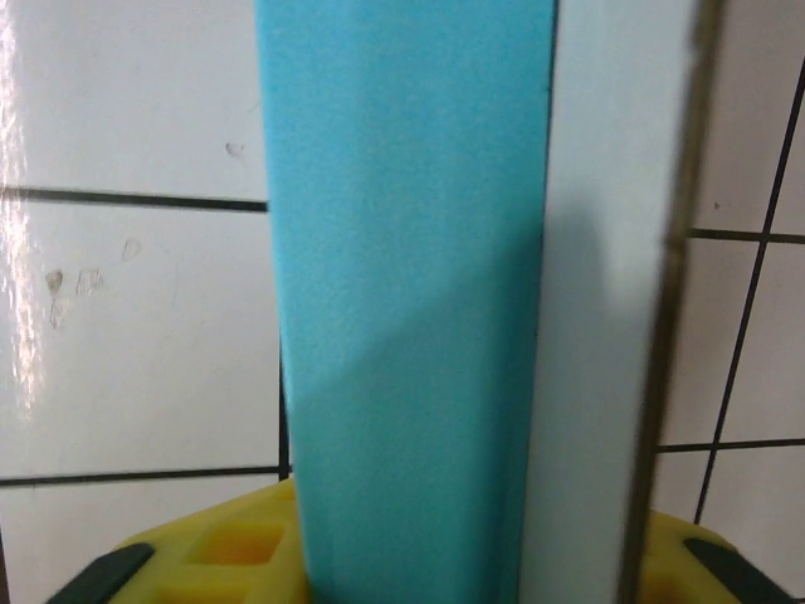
Distance and direction, both horizontal and vertical, from the gripper's aim to the box near x=403, y=315, in inches?
0.1 inches to the left; 1.9 inches up

